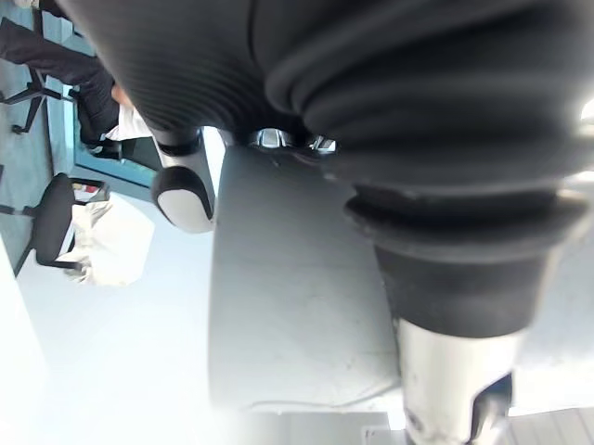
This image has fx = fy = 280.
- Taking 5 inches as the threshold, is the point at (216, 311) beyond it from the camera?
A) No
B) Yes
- A)
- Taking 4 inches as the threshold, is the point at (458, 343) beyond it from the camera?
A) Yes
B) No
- B)
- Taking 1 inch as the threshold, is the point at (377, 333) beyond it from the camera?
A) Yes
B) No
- A)
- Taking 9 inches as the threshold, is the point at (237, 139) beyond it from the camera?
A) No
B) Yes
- A)
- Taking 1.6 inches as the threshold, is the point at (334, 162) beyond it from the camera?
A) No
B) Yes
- B)
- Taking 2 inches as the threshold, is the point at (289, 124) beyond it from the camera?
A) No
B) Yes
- B)
